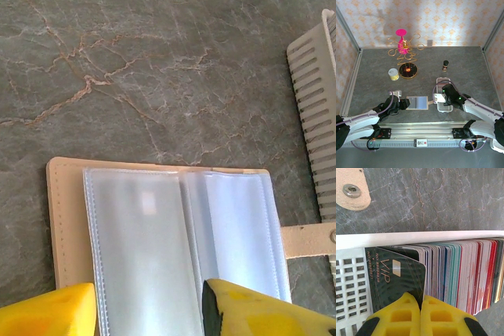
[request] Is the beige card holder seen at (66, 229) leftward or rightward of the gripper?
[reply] The answer is left.
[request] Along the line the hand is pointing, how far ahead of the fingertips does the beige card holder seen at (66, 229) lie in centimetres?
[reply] Approx. 3.2 centimetres.
